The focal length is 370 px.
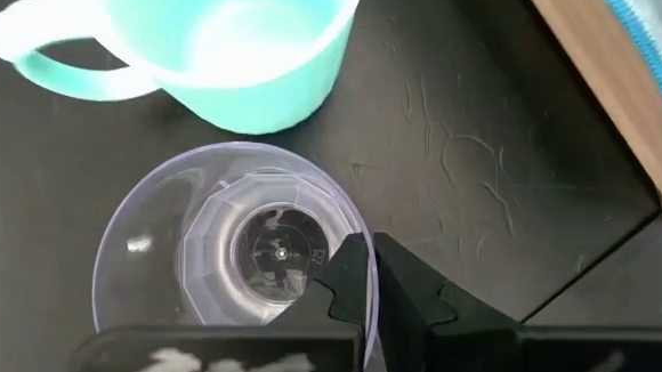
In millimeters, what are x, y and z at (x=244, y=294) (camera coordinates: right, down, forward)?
(-33, 42, 141)

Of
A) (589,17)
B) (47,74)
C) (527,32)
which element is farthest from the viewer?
(527,32)

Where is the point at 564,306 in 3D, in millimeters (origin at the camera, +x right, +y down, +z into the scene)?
(126, 65, 198)

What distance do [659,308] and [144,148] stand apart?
28.9 cm

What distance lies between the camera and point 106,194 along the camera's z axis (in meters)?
0.18

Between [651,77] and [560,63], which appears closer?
[651,77]

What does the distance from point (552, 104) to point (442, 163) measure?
7.2cm

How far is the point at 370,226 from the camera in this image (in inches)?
7.59

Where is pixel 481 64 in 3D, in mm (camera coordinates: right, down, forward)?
(82, -67, 201)

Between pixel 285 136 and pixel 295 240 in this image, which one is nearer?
pixel 295 240

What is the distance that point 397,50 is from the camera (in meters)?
0.20

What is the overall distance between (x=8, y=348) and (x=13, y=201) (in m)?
0.07

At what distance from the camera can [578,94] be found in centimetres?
20.4

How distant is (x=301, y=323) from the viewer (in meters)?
0.06

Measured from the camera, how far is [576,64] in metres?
0.18

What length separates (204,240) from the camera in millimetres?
136

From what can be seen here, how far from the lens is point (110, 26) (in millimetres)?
103

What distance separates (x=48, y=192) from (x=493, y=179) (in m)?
0.23

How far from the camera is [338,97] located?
19.4cm

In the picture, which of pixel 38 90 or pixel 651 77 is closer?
pixel 651 77

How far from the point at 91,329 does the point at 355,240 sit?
0.515ft

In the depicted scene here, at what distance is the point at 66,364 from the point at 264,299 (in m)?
0.12

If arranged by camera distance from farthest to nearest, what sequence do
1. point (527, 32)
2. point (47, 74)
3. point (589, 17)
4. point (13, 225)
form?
point (527, 32), point (13, 225), point (589, 17), point (47, 74)
